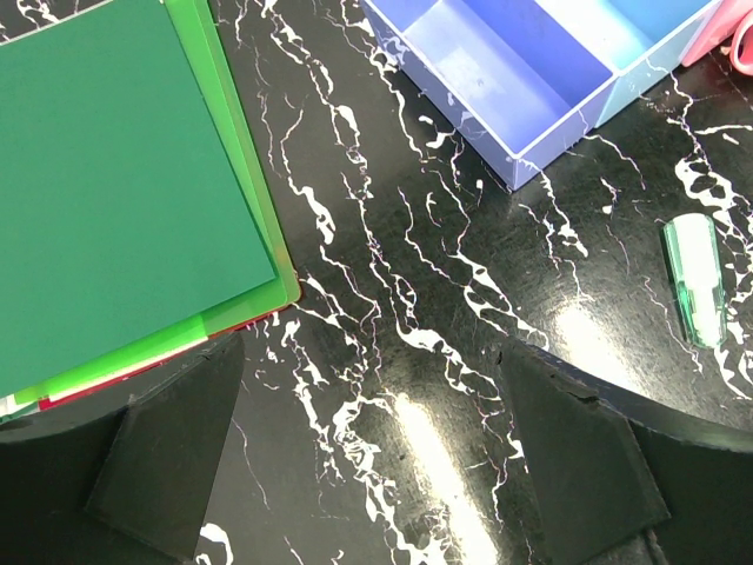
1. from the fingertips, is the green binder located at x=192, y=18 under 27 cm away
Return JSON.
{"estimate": false}
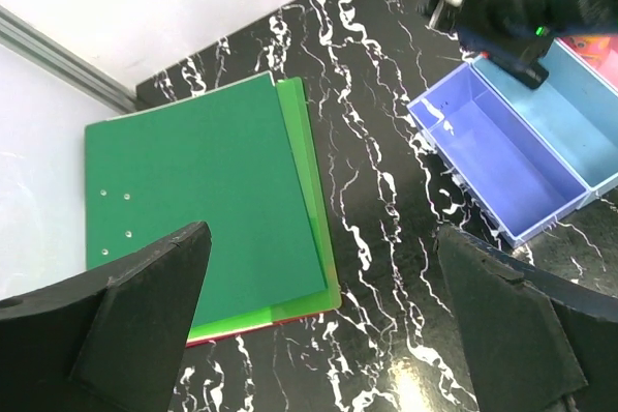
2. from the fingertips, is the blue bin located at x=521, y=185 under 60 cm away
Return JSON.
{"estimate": true}
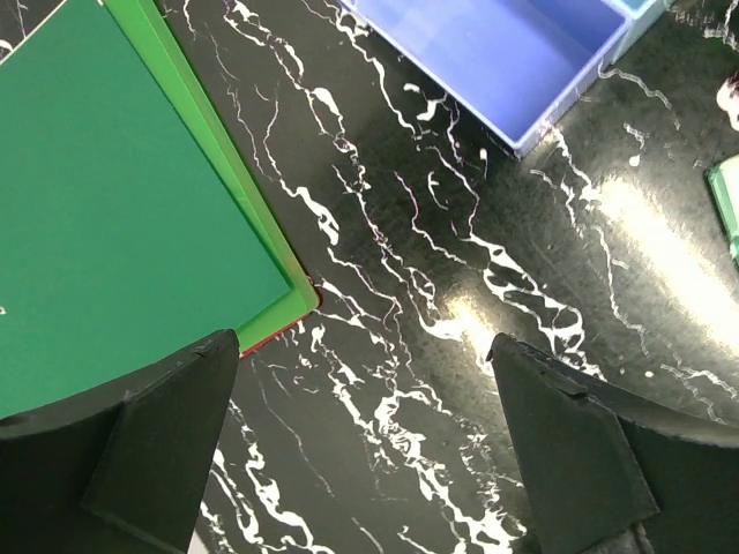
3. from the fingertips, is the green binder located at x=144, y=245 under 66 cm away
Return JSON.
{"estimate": true}
